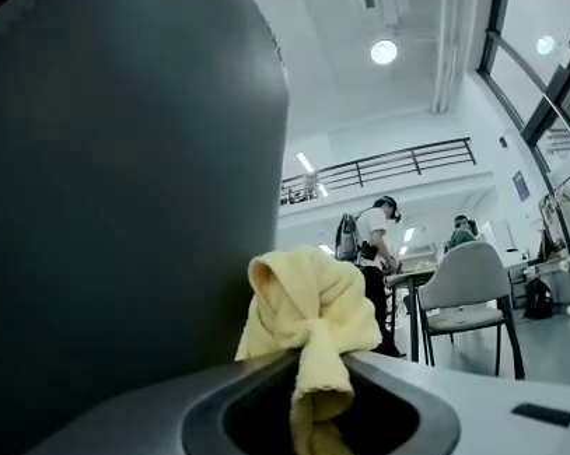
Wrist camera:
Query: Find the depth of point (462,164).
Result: About 364.3 centimeters.
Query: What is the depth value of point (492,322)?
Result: About 73.2 centimeters from the camera.
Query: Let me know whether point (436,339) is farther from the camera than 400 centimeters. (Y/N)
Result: N
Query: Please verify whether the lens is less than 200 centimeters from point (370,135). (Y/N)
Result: N
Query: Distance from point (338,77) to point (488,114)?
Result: approx 362.3 centimeters
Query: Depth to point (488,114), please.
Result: Maybe 265.6 centimeters.
